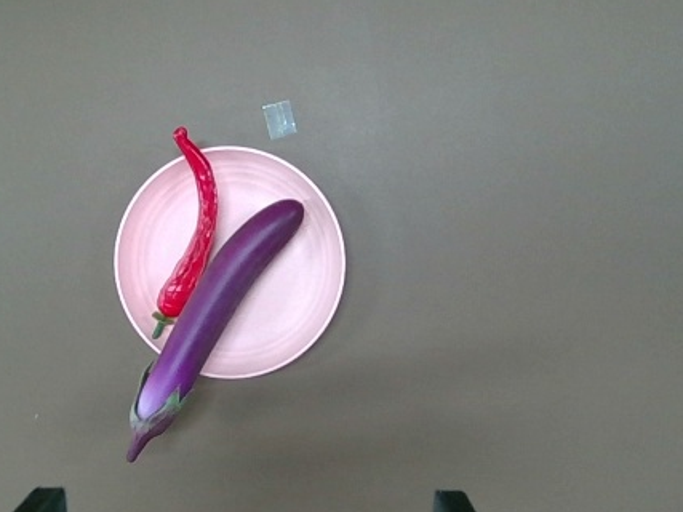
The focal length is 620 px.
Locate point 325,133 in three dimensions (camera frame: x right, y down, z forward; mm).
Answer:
(-15, -106, 542)

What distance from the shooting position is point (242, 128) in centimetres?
54.0

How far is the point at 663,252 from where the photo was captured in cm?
55.3

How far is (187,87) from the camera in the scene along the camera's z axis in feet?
1.762

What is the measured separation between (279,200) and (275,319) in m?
0.102

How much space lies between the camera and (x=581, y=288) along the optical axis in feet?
1.813

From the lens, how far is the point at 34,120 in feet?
1.752

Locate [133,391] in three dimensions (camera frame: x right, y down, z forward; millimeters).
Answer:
(-188, 122, 544)

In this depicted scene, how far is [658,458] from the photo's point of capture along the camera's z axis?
1.834 ft

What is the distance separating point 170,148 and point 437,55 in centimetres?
24.5

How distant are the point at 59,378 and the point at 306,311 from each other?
9.24 inches

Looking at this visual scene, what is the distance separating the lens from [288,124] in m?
0.541

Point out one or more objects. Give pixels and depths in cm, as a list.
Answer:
- pink plate (287, 328): 53.2 cm

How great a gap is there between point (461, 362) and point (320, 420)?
0.440 feet

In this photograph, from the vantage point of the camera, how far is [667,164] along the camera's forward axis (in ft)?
1.808
